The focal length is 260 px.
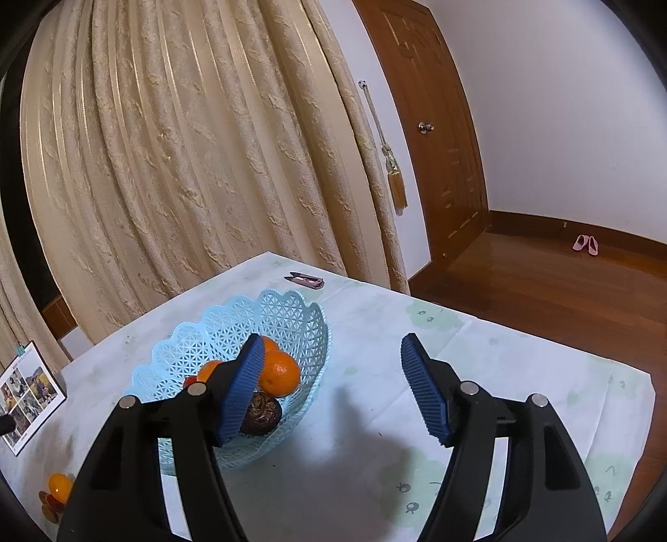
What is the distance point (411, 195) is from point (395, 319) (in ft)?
4.017

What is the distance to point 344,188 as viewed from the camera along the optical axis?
2.847ft

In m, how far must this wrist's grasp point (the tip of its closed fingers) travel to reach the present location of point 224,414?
0.071

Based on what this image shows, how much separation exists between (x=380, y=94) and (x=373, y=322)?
1.280 metres

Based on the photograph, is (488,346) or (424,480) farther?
(488,346)

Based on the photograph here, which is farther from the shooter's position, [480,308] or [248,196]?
[480,308]

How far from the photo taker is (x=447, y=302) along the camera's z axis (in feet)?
4.631

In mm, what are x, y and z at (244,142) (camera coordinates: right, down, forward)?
(-262, -399, 678)

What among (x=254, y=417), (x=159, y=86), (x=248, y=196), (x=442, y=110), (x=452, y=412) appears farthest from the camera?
(x=442, y=110)

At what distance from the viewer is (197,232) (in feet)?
2.155

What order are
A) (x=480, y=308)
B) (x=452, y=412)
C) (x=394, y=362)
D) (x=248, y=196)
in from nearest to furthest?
(x=452, y=412)
(x=394, y=362)
(x=248, y=196)
(x=480, y=308)

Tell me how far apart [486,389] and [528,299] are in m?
1.444

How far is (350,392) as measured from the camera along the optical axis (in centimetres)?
19.0

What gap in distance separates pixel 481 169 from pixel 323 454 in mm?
2359

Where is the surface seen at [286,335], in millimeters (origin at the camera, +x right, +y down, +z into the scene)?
(-45, 63, 251)

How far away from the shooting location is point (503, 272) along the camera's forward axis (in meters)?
1.458

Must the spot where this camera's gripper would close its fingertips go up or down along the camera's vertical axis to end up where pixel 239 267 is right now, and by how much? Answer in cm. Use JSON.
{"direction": "up", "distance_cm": 5.1}

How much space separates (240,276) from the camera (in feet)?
1.681

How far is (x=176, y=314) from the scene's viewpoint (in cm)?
43.5

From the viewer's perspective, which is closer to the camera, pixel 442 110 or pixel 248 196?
pixel 248 196

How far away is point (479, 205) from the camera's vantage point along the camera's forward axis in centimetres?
185.8

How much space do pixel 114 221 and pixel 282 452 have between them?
30.94 inches

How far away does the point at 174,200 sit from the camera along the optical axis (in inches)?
25.04

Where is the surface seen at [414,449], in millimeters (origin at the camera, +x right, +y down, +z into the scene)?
(53, 112, 128)

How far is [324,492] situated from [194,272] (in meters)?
0.770

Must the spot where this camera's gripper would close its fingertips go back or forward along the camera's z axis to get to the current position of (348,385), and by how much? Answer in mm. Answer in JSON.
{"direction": "forward", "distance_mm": 67}

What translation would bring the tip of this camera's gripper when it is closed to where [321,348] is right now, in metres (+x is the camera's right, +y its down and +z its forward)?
(-0.008, 0.022, 0.065)
